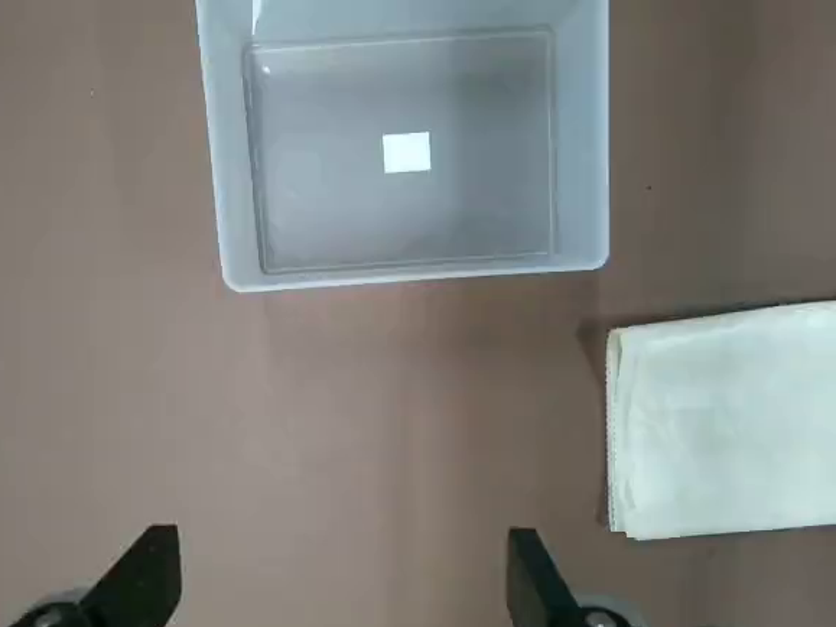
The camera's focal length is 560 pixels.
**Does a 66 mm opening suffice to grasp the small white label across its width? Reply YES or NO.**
YES

